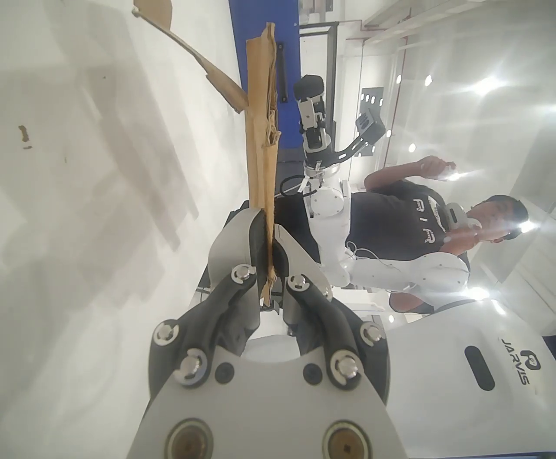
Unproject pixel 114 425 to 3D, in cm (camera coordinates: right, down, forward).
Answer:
(-11.2, 14.0, 13.4)

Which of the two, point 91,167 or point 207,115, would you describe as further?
point 207,115

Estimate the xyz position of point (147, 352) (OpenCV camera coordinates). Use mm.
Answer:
(-107, 107, 174)

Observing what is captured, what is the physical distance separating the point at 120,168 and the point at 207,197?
15.3 cm

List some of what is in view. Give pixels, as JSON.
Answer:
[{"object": "cardboard", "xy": [259, 131]}]

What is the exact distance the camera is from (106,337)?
13.8 cm

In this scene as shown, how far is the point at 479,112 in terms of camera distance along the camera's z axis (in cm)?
388.0

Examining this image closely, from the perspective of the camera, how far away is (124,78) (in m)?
0.16

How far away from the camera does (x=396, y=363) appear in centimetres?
38.6

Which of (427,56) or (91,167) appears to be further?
(427,56)

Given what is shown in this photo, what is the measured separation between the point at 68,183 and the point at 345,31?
7.79m

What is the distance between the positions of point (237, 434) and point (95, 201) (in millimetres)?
156

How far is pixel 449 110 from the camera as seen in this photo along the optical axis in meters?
4.52

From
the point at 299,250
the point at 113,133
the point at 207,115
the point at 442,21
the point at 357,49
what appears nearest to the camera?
the point at 299,250

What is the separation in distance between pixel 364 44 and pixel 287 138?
7285 mm

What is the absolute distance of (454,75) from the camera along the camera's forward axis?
4255mm

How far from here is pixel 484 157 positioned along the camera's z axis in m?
3.92

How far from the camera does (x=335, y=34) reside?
1.35 m
